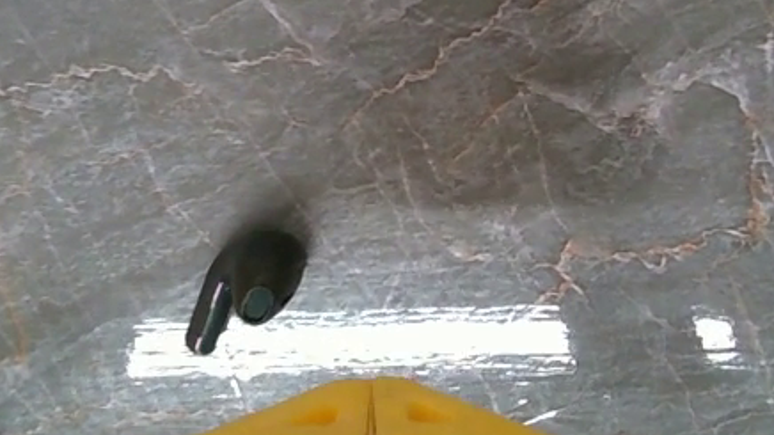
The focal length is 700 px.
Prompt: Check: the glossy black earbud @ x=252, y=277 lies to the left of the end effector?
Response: yes

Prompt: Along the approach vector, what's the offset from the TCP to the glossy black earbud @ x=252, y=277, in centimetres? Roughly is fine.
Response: 3 centimetres

